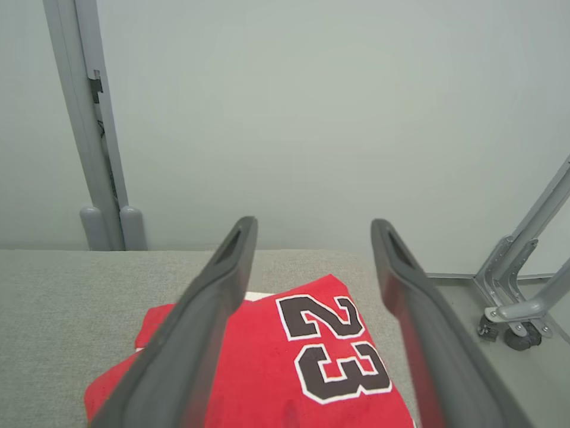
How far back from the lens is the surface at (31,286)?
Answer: Depth: 31.4 centimeters.
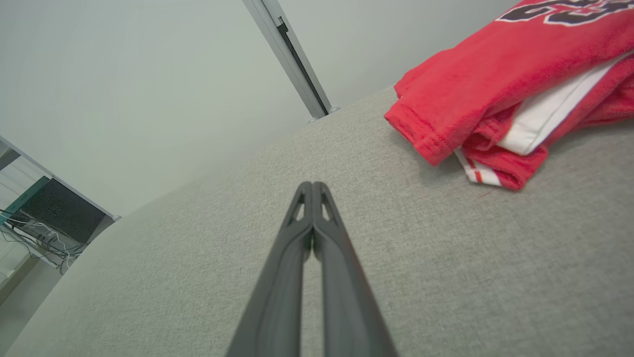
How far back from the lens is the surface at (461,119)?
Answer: Depth: 16.0 centimeters.
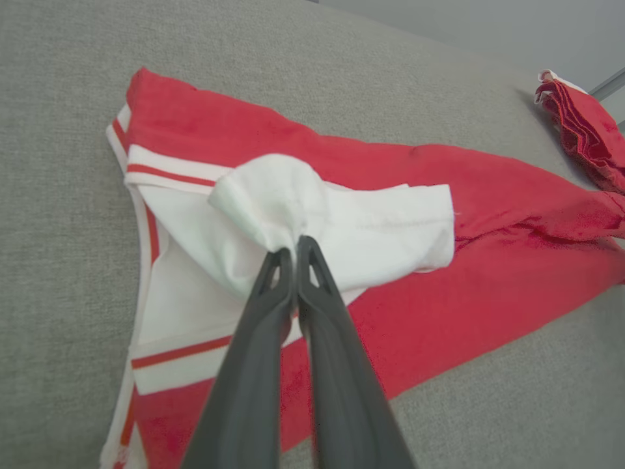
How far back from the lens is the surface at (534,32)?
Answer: Depth: 75.9 centimeters.
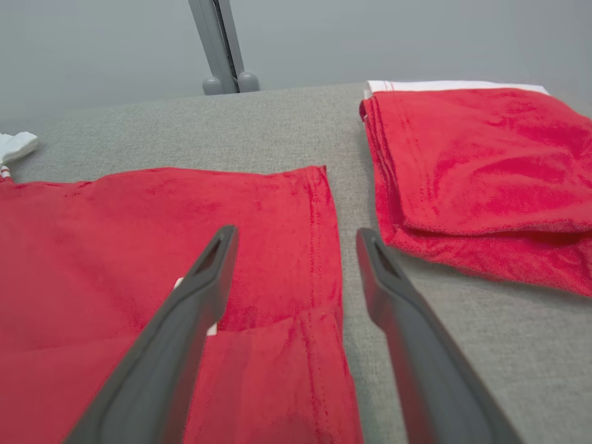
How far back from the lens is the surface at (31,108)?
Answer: Depth: 63.9 centimeters.
